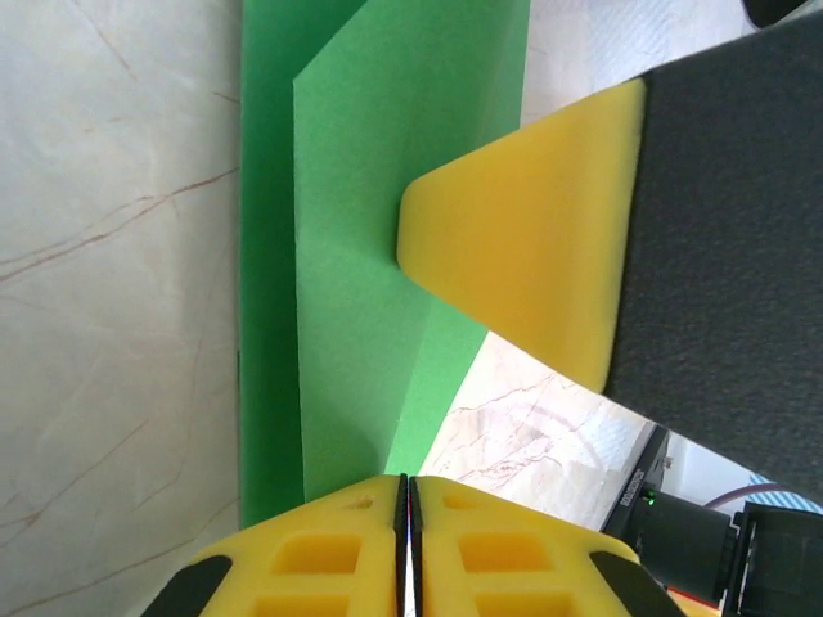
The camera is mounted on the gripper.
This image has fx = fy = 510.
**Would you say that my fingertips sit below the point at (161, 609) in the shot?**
No.

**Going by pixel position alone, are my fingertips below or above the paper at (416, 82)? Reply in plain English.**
In the frame, the fingertips are below the paper at (416, 82).

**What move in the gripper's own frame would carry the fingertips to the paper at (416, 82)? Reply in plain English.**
0.001 m to the right, 0.069 m up and 0.030 m forward, relative to the hand.

